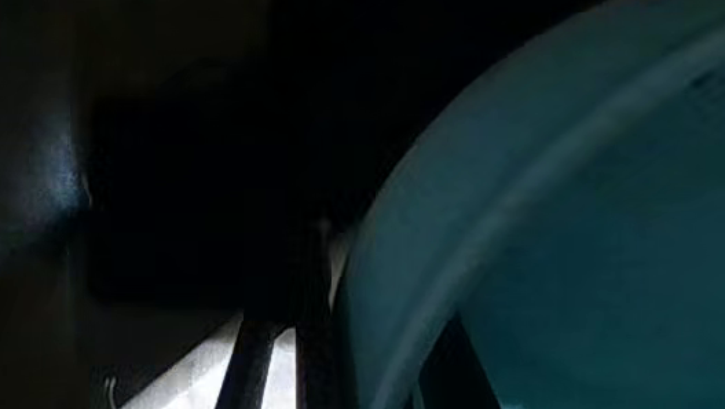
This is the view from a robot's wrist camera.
From the viewpoint of this shot, is the spot at <524, 355> under 350mm away?
(A) Yes
(B) No
A
What is the distance between the spot at <625, 313> and the spot at <633, 378>, measured point to point?
13mm
Camera distance of the spot at <66, 152>?
(A) 855mm
(B) 128mm
(C) 454mm
(D) 241mm
B
